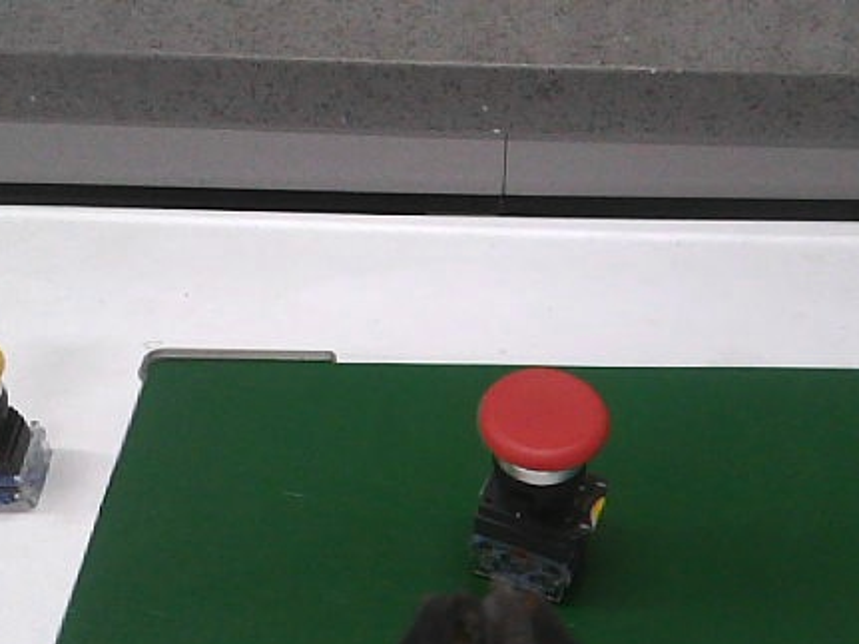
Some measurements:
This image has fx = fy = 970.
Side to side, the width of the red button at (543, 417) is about 1.5 in.
